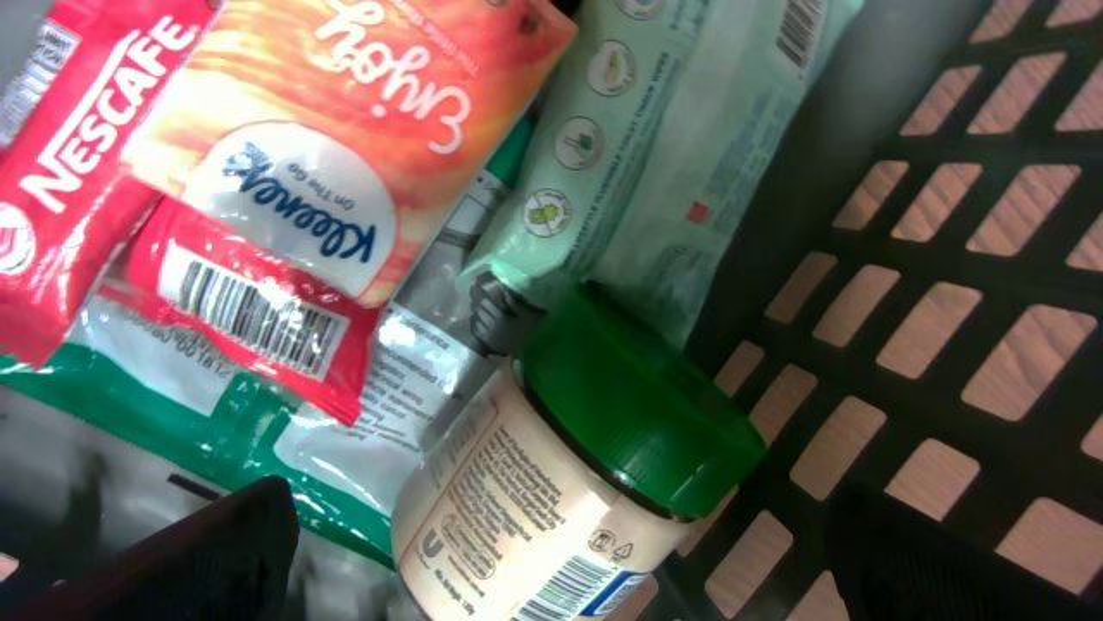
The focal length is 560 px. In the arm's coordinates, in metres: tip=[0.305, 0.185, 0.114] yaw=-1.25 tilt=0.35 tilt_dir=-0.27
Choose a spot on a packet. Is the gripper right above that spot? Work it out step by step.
Packet: pixel (74, 207)
Going straight down, the gripper lands at: (523, 440)
Error right in the image ≈ -0.087 m
Error up in the image ≈ 0.050 m
Image right, in the arm's axes = (cos(yaw), sin(yaw)) = (cos(-1.25), sin(-1.25)) = (0.315, -0.949)
Image up, in the arm's axes = (-sin(yaw), cos(yaw)) = (0.949, 0.315)
Move = error right × image right + error up × image up = -0.087 × (0.315, -0.949) + 0.050 × (0.949, 0.315) = (0.020, 0.098) m
Target = tip + move = (0.305, 0.185) + (0.020, 0.098) = (0.325, 0.283) m
Length of the move = √(0.020² + 0.098²) = 0.100 m
Lined up (within 0.02 m)? 0.100 ≥ 0.02, so no
